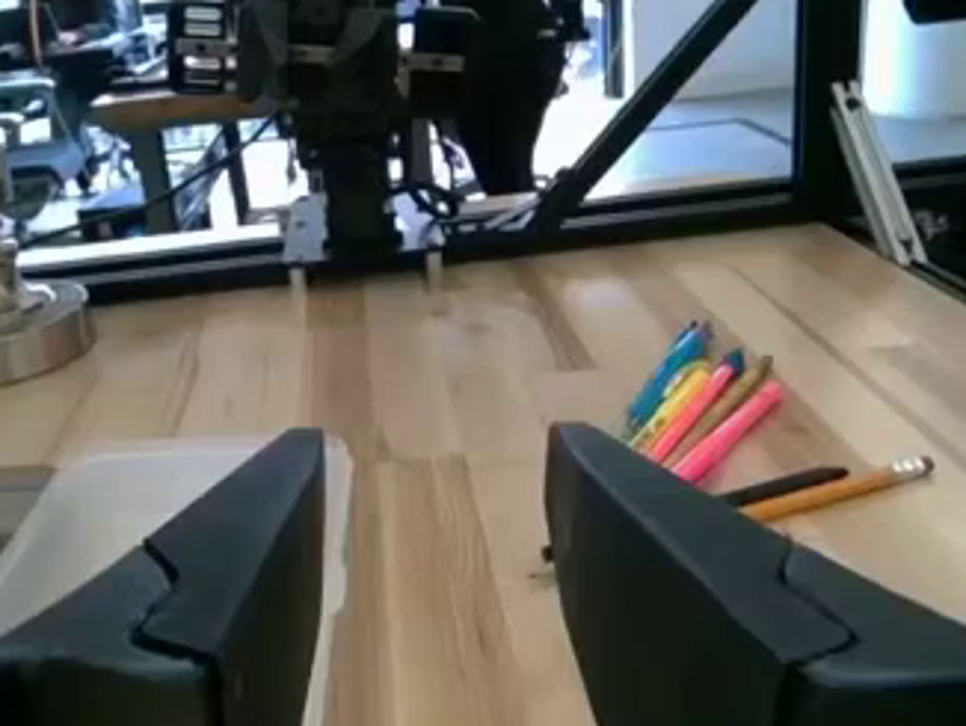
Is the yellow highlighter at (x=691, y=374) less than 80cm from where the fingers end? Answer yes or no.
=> Yes.
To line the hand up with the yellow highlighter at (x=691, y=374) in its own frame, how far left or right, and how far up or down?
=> Right by 16.7cm / down by 15.0cm.
